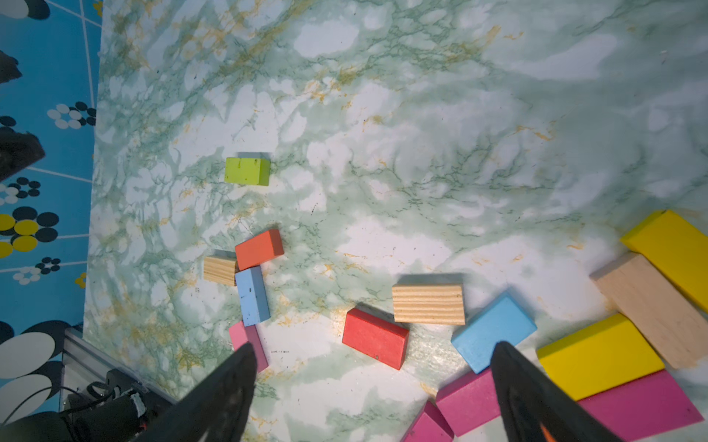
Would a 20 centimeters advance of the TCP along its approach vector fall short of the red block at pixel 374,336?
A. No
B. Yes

A. No

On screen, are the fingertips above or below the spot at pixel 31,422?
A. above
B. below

A. above

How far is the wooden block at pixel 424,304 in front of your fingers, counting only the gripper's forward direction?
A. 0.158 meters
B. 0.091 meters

B. 0.091 meters

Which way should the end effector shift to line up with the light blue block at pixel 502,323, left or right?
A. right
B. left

A. right

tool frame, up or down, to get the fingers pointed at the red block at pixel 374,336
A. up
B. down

B. down

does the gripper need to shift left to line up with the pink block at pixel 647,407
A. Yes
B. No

B. No

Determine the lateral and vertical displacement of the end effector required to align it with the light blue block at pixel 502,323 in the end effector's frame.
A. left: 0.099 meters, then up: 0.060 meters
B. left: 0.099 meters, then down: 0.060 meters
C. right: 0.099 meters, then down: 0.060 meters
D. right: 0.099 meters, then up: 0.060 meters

C. right: 0.099 meters, then down: 0.060 meters

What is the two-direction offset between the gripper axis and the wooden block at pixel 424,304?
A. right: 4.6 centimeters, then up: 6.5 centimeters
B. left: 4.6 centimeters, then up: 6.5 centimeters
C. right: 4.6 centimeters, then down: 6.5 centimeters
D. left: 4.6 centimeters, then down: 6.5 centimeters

C. right: 4.6 centimeters, then down: 6.5 centimeters

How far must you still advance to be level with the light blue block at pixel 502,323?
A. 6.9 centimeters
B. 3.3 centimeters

A. 6.9 centimeters

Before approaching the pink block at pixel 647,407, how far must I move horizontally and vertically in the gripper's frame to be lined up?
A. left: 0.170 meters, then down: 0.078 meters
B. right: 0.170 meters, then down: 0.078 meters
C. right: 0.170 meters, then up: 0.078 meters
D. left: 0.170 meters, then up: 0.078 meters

B. right: 0.170 meters, then down: 0.078 meters

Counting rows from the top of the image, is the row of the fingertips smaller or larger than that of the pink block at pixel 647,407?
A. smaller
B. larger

A. smaller

